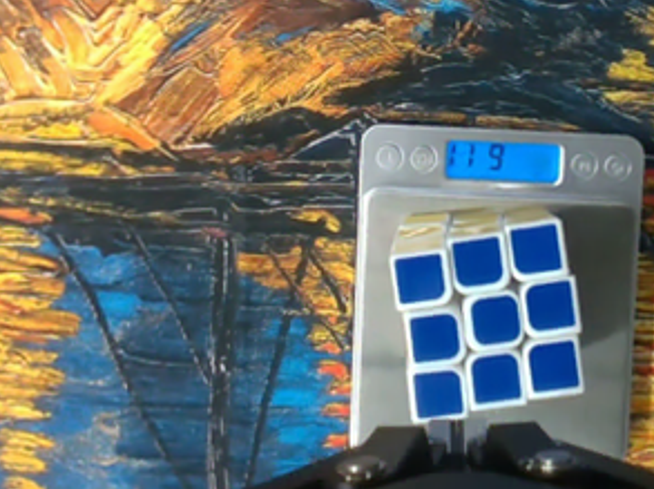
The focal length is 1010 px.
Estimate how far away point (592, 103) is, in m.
0.381
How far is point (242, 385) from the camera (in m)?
0.383
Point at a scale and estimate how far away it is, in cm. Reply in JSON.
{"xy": [465, 177], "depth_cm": 37.0}
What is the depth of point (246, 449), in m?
0.385
